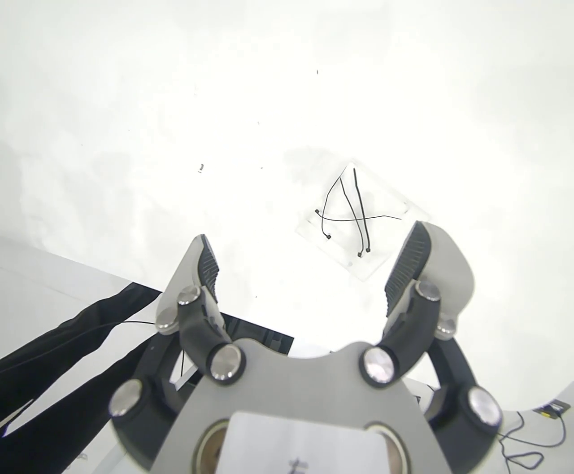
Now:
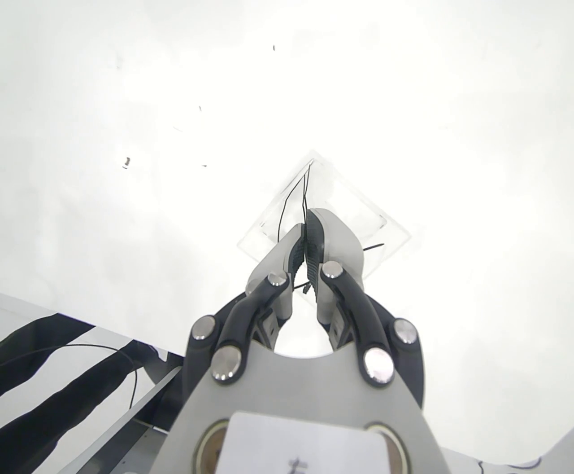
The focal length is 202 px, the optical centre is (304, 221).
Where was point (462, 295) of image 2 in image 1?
[475, 267]
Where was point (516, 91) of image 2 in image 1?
[522, 95]
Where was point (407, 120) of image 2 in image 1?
[427, 124]
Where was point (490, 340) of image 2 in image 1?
[500, 304]
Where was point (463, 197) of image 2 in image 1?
[476, 185]
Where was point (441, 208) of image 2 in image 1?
[456, 194]
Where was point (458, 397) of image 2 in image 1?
[472, 353]
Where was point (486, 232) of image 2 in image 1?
[496, 214]
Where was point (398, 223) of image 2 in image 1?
[420, 208]
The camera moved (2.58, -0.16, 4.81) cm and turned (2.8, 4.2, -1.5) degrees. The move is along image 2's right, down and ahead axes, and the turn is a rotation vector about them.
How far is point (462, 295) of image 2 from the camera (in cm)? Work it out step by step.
In image 1: (475, 267)
Lens distortion: small
With the camera's turn undone = (475, 267) rotated by (-2.8, -4.2, 1.5) degrees = (452, 279)
Parallax in y = 279 - 295 = -16 px
Pixels from centre = 279 - 221 = 58 px
Depth = (focal length × move down - pixels from centre × move ahead) / parallax = (202 × (-0.16) - 58 × 4.81) / (-16) = (-32.32 - 278.98) / (-16) = -311.3 / (-16) = 19.5 cm
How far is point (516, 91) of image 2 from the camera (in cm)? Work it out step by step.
In image 1: (522, 95)
Lens distortion: small
With the camera's turn undone = (522, 95) rotated by (-2.8, -4.2, 1.5) degrees = (490, 121)
Parallax in y = 121 - 91 = 30 px
Pixels from centre = 121 - 221 = -100 px
Depth = (focal length × move down - pixels from centre × move ahead) / parallax = (202 × (-0.16) - (-100) × 4.81) / 30 = (-32.32 - (-481)) / 30 = 448.68 / 30 = 15.0 cm
